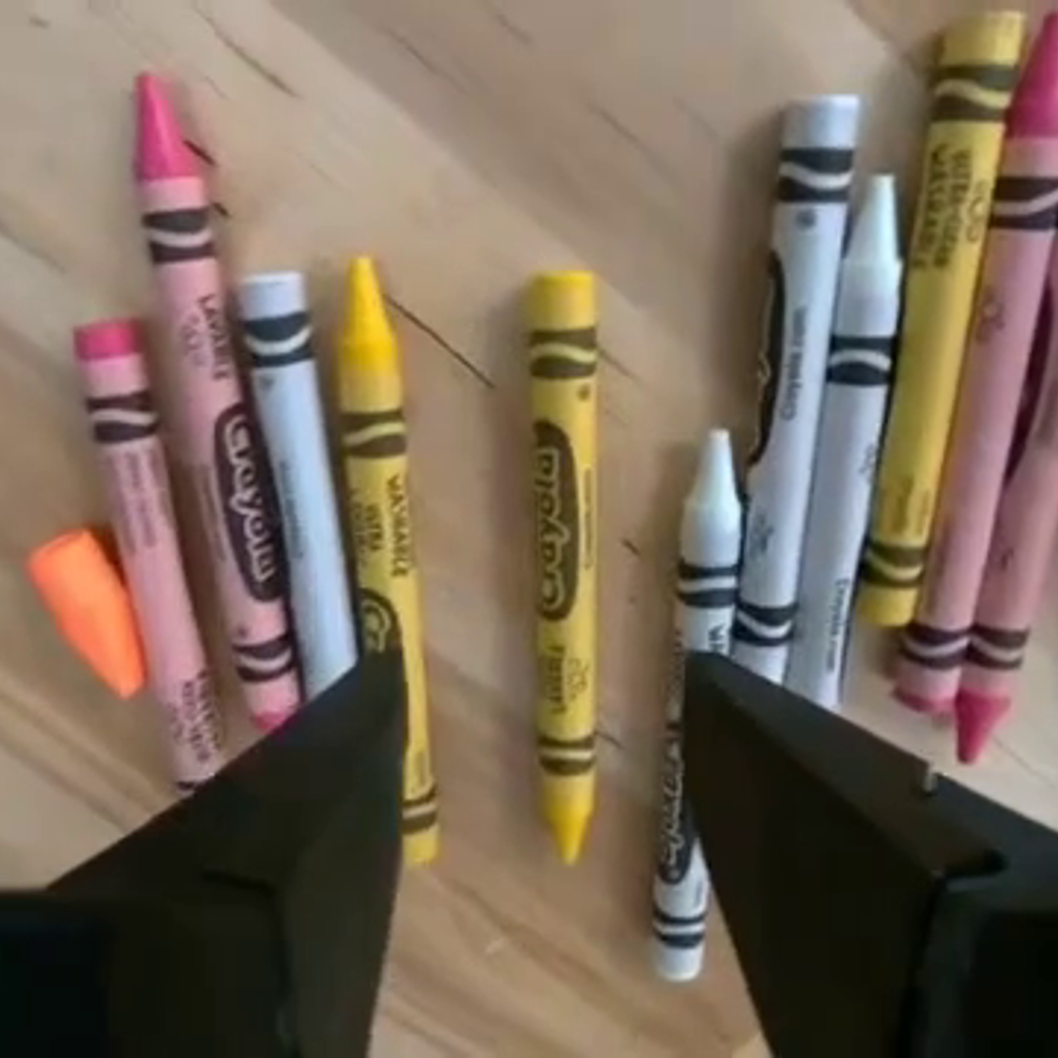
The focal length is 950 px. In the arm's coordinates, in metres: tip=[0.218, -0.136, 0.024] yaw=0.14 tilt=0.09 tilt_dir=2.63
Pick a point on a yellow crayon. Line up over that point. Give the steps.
Yellow crayon: pixel (974, 74)
Spot straight below the gripper: (556, 597)
Offset right in the image ≈ 0.048 m
Offset up in the image ≈ 0.069 m
Image right, in the arm's axes = (cos(yaw), sin(yaw)) = (cos(0.14), sin(0.14)) = (0.990, 0.140)
Image up, in the arm's axes = (-sin(yaw), cos(yaw)) = (-0.140, 0.990)
Move = offset right × image right + offset up × image up = 0.048 × (0.990, 0.140) + 0.069 × (-0.140, 0.990) = (0.038, 0.075) m
New position = tip + move = (0.218, -0.136) + (0.038, 0.075) = (0.256, -0.061) m
Length of the move = √(0.038² + 0.075²) = 0.084 m
Lined up before the move (within 0.02 m)? 0.084 ≥ 0.02, so no
